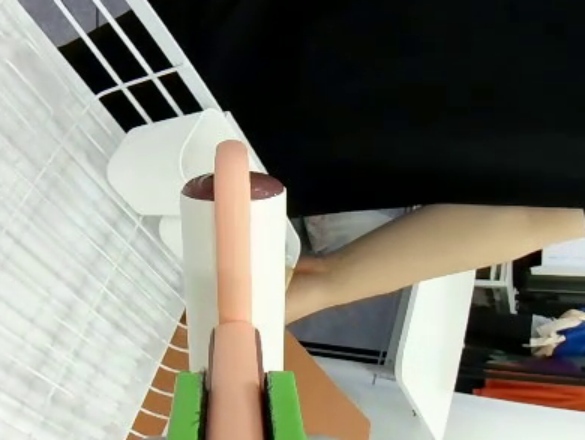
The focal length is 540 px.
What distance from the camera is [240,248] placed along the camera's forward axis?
0.148m

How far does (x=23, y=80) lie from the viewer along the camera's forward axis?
0.419 m

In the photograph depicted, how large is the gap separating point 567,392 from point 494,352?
3.244 ft

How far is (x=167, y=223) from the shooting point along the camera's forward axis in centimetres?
49.1

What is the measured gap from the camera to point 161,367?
561 millimetres

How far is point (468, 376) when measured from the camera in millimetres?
2984

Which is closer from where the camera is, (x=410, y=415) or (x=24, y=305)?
(x=24, y=305)

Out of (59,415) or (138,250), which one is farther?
(138,250)

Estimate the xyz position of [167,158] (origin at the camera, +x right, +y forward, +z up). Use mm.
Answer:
(-96, 413, 48)

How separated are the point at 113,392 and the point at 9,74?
0.319 meters

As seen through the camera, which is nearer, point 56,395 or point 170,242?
point 56,395

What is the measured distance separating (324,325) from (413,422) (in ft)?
2.905

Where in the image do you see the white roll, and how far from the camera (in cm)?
(269, 266), 17.6 cm

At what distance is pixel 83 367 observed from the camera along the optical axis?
46.9 centimetres

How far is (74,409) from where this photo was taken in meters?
0.457

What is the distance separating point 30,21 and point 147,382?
379 mm

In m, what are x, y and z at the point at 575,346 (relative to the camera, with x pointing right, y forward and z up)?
(1.920, 3.258, -0.801)

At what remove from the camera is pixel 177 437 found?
0.107m
